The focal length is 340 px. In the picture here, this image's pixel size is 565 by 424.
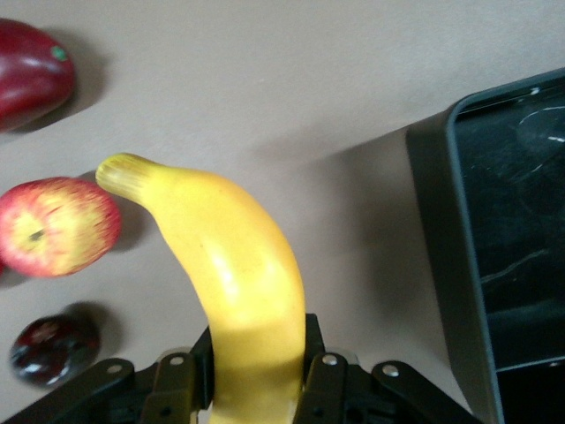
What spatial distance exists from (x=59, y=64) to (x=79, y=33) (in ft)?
0.147

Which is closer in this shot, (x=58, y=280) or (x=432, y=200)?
(x=432, y=200)

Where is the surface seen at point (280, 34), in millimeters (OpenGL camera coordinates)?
(-4, 131, -245)

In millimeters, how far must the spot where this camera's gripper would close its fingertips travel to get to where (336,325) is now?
143

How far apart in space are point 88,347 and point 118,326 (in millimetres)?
33

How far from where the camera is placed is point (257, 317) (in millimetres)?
115

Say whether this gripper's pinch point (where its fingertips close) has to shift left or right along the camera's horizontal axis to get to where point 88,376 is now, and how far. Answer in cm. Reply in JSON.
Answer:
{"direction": "left", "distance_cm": 5.2}

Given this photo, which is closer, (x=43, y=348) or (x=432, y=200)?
(x=432, y=200)

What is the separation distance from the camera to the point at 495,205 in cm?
26.2

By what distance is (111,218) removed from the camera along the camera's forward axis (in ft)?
0.835

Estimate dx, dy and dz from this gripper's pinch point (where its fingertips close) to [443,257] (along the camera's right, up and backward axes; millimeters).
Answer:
(116, 35, -62)

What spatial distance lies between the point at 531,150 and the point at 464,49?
90mm

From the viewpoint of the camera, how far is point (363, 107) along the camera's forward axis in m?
0.253

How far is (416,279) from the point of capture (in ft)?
0.919

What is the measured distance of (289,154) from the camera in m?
0.264

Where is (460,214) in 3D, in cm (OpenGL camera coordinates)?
(8.6, 0.1, -16.7)

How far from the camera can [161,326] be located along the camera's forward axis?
0.993 feet

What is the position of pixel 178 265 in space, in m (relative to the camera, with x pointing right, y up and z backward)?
(-0.090, -0.042, -0.289)

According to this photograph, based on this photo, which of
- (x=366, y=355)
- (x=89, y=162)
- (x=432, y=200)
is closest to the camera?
(x=432, y=200)

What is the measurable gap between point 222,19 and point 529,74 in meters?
0.223

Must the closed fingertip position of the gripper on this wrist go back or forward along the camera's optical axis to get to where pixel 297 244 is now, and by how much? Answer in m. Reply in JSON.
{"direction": "forward", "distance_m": 0.115}

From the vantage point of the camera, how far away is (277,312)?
11.6 cm

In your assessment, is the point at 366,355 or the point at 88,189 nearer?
the point at 88,189

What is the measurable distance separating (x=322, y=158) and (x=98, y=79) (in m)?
0.182

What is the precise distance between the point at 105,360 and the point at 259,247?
0.064 meters

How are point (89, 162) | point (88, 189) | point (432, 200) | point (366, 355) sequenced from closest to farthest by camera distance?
point (432, 200) → point (88, 189) → point (89, 162) → point (366, 355)

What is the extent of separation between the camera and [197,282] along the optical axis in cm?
12.1
